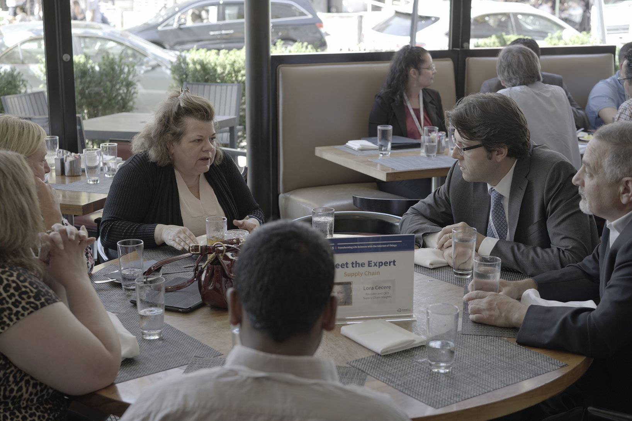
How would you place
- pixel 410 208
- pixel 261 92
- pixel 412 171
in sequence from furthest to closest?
1. pixel 261 92
2. pixel 412 171
3. pixel 410 208

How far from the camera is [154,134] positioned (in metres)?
2.67

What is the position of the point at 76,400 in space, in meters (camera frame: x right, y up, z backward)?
(-0.51, -0.40, -1.31)

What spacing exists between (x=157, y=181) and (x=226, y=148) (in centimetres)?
196

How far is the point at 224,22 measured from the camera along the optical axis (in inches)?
270

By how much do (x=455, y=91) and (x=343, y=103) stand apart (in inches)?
46.1

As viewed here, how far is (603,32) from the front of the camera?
684 cm

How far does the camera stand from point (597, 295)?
1.92 metres

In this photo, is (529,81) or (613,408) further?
(529,81)

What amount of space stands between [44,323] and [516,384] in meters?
0.97

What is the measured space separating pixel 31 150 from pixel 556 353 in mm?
1865

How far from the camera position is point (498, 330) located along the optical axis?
5.17ft

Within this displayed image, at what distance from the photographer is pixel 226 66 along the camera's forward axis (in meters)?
7.02

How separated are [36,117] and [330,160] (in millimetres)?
2249

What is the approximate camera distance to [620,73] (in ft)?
14.8

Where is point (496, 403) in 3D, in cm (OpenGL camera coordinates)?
(36, -39, -124)

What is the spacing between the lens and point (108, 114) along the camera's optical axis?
6.20m

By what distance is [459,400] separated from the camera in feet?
4.07

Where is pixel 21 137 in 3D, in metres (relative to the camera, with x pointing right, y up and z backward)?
(-1.06, 0.26, -2.23)

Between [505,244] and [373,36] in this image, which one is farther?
[373,36]

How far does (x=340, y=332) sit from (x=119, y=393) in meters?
0.55

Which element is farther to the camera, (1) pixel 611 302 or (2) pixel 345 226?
(2) pixel 345 226

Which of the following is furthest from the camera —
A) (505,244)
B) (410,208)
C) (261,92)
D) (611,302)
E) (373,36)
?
(373,36)
